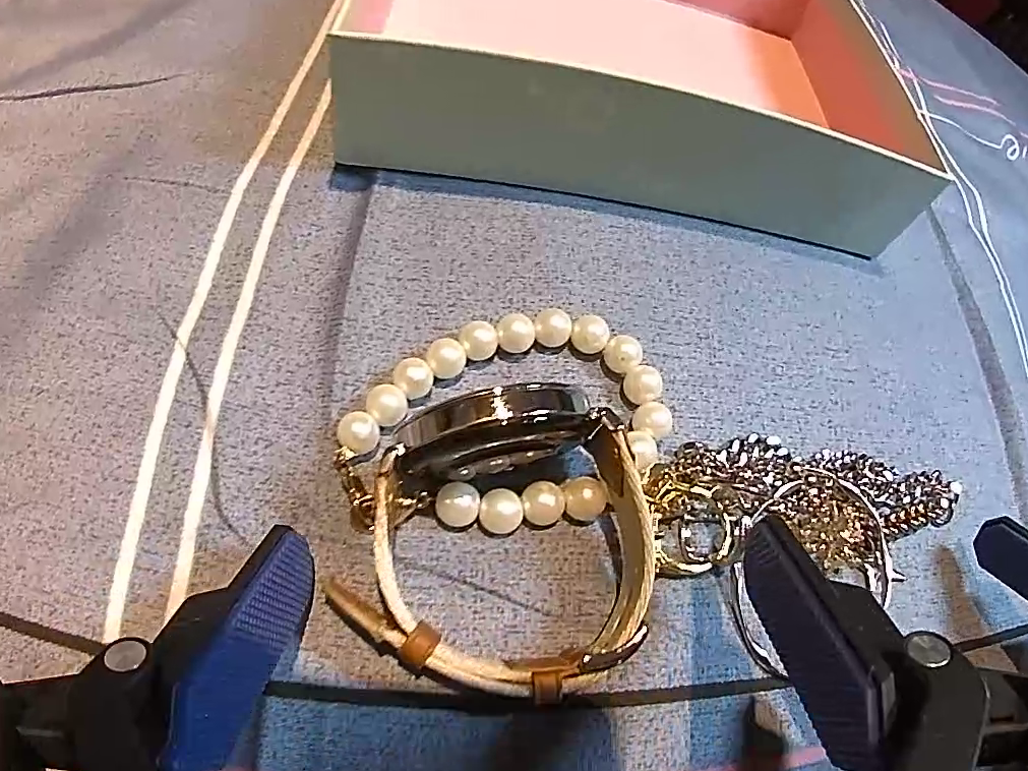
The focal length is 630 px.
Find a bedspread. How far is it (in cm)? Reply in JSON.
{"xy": [97, 293], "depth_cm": 13.9}
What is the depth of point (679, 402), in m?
0.161
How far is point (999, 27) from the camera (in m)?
1.341
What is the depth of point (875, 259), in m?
0.213
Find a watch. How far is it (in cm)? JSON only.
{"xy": [480, 435], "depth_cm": 11.5}
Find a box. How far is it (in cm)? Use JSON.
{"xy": [526, 32], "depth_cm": 23.0}
